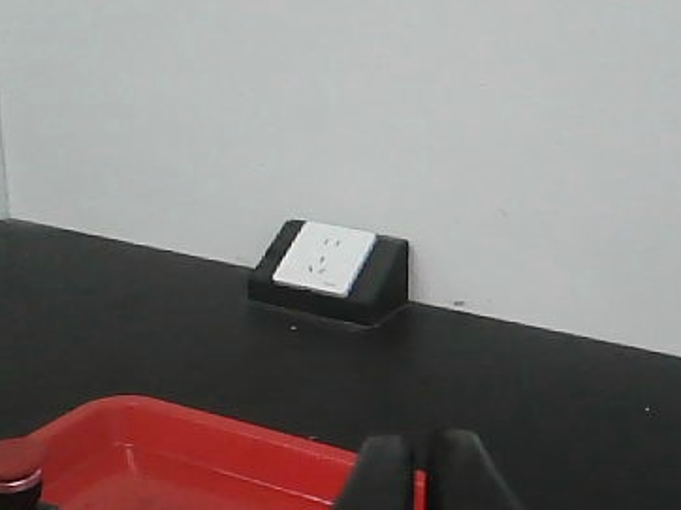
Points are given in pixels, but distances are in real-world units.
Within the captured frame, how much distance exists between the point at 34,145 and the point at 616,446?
0.818 meters

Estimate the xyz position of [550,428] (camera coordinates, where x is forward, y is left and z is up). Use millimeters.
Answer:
(736, -168, -140)

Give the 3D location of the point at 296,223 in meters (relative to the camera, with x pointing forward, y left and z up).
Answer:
(1.022, 0.048, 0.035)

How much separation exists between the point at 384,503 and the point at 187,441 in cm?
59.9

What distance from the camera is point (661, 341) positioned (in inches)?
34.67

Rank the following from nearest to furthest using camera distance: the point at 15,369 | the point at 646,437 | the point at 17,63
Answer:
the point at 646,437 < the point at 15,369 < the point at 17,63

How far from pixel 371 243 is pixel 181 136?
0.271 metres

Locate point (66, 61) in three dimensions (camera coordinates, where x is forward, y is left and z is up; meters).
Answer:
(1.135, 0.320, 0.228)

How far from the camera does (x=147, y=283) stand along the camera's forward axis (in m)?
1.031

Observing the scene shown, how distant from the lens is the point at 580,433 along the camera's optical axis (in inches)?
28.61

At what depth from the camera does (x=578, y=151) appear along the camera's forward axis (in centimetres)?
87.0

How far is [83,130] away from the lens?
1.153 m

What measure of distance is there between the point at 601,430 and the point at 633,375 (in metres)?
0.118

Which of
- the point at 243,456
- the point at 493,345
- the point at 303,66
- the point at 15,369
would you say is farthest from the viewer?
the point at 303,66

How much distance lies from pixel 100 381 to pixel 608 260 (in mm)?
478

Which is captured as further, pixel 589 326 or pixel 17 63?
pixel 17 63

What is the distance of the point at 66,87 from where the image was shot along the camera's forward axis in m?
1.146

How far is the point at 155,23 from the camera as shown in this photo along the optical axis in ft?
3.478

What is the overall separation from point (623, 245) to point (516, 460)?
283 millimetres

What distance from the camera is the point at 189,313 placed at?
3.125ft

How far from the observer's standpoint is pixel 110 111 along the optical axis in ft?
3.695

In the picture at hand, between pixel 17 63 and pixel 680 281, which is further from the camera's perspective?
pixel 17 63

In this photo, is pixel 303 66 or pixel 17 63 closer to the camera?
pixel 303 66
